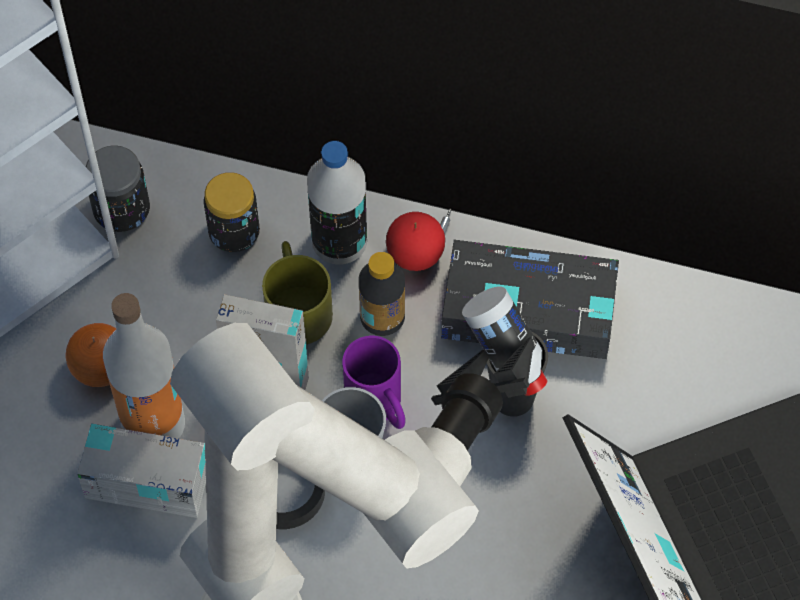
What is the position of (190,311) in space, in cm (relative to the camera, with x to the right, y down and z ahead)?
(-25.8, 1.4, 276.2)

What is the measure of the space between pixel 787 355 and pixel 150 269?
2.595 feet

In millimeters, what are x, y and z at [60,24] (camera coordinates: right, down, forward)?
(-356, -289, 2353)

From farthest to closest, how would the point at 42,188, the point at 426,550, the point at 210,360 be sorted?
the point at 42,188 → the point at 426,550 → the point at 210,360

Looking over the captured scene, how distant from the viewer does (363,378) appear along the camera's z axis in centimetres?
271.3

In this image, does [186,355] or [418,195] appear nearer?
[186,355]

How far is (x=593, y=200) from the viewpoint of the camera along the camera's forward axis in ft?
10.755

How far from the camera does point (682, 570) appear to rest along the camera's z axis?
255.8cm

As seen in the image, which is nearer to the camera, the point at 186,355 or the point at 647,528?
the point at 186,355

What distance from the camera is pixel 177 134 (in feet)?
11.304

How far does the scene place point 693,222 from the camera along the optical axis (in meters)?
3.255

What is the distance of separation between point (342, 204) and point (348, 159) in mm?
54

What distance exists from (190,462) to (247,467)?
0.521 m

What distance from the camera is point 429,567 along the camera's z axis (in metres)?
2.603

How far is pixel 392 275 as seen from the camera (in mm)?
2652

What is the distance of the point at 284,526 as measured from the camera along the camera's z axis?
261.8cm

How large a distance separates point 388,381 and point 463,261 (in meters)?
0.208
